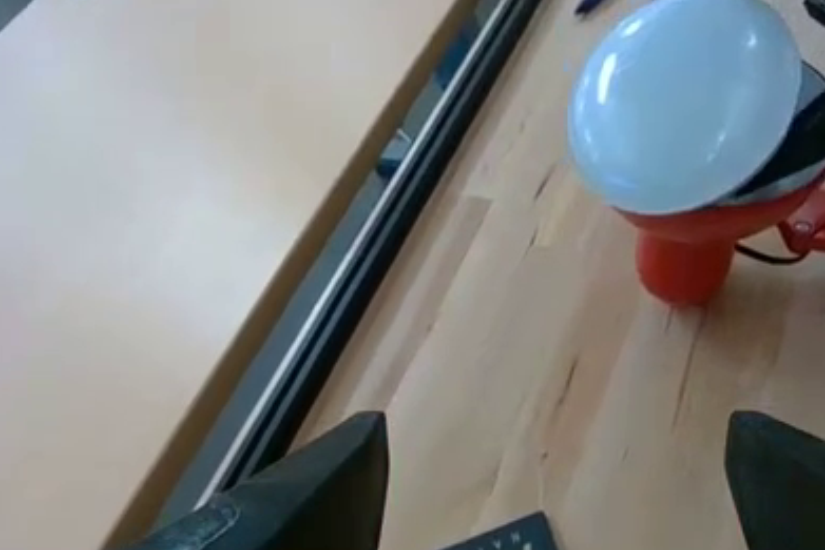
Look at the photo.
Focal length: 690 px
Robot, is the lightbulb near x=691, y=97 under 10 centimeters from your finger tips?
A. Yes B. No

B

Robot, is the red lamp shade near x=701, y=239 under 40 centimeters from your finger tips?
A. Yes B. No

A

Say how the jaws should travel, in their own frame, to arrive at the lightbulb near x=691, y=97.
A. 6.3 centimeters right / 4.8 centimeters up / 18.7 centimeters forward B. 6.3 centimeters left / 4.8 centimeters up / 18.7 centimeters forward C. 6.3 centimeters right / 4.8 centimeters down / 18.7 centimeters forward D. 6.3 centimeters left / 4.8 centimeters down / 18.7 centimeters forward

A

